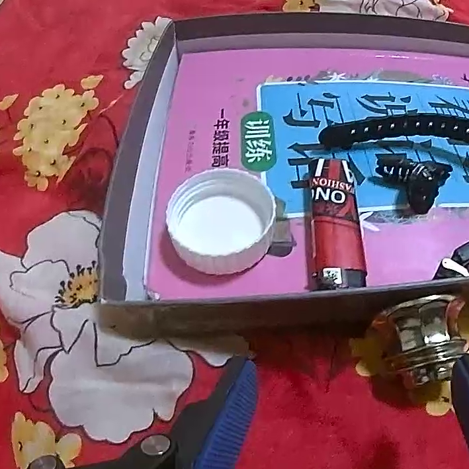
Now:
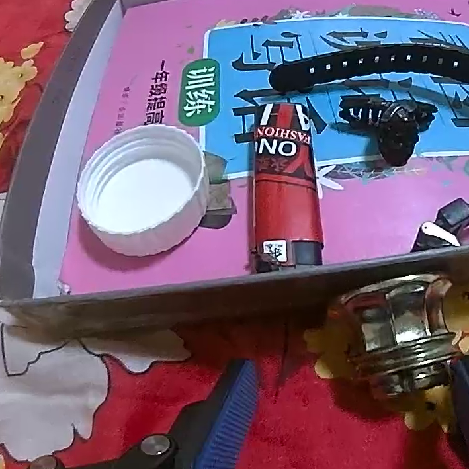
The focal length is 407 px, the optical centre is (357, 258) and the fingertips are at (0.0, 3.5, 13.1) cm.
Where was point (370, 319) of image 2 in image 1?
[405, 326]
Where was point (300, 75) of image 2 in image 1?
[343, 135]
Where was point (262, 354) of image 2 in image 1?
[315, 355]
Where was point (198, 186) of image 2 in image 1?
[271, 223]
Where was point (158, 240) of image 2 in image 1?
[236, 262]
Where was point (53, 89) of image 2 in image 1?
[133, 128]
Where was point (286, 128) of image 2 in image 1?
[336, 180]
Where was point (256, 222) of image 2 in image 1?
[316, 253]
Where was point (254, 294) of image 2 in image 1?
[312, 307]
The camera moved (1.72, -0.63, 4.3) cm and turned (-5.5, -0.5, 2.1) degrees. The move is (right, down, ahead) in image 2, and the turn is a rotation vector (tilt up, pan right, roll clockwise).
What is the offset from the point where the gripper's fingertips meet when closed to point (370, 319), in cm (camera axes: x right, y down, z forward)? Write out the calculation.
In image 1: (405, 326)
Lens distortion: small
Corrected for the turn = (405, 326) rotated by (5.5, 0.5, -2.1) degrees = (410, 285)
Disparity in x = 410 − 370 = 40 px
Pixels from centre = 410 − 357 = 53 px
Depth = (focal length × move right − pixels from centre × move ahead) ÷ disparity = (407 × 1.72 − 53 × 4.3) ÷ 40 = (700.04 − 227.9) ÷ 40 = 472.14 ÷ 40 = 11.8 cm
Right of the camera = (x − centre x) × depth ÷ focal length = (370 − 357) × 11.8 ÷ 407 = 0.4 cm
Down from the camera = (y − centre y) × depth ÷ focal length = (319 − 258) × 11.8 ÷ 407 = 1.8 cm
Offset = (right, down, depth) − fingertips = (0.4, 1.8, 11.8) − (0.0, 3.5, 13.1) = (0.4, -1.7, -1.3) cm
Would closing now pinch that exact spot? no
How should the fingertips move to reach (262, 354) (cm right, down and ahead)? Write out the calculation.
In image 1: (315, 355)
Lens distortion: small
Corrected for the turn = (315, 355) rotated by (5.5, 0.5, -2.1) degrees = (322, 316)
Disparity in x = 322 − 262 = 60 px
Pixels from centre = 322 − 357 = -35 px
Depth = (focal length × move right − pixels from centre × move ahead) ÷ disparity = (407 × 1.72 − (-35) × 4.3) ÷ 60 = (700.04 − (-150.5)) ÷ 60 = 850.54 ÷ 60 = 14.2 cm
Right of the camera ≈ -3.5 cm
Down from the camera ≈ 3.5 cm
Offset = (right, down, depth) − fingertips = (-3.5, 3.5, 14.2) − (0.0, 3.5, 13.1) = (-3.5, 0.0, 1.1) cm
Would closing now pinch that exact spot? maybe
